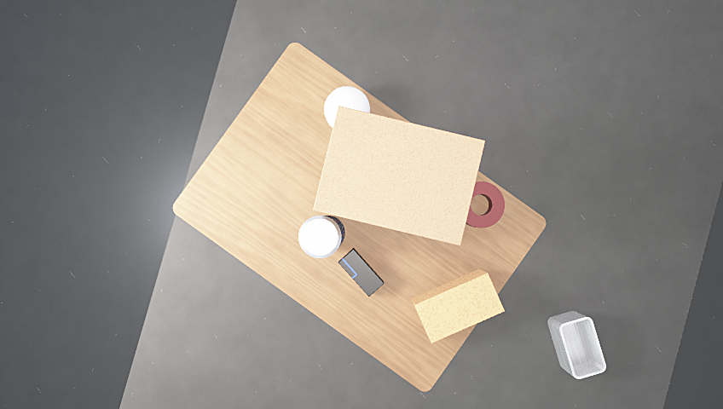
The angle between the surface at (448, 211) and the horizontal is 0°.
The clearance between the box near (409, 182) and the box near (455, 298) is 3.1 inches.
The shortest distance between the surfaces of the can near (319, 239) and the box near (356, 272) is 0.6 inches.
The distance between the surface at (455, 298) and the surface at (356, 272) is 5.7 inches.
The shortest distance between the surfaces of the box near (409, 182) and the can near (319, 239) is 0.2 inches.
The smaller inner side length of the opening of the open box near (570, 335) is 1.7 inches.
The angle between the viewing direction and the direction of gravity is 1°.
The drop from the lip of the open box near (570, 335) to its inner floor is 1.5 inches.
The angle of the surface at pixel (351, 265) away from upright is 90°.
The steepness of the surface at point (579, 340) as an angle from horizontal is 1°.
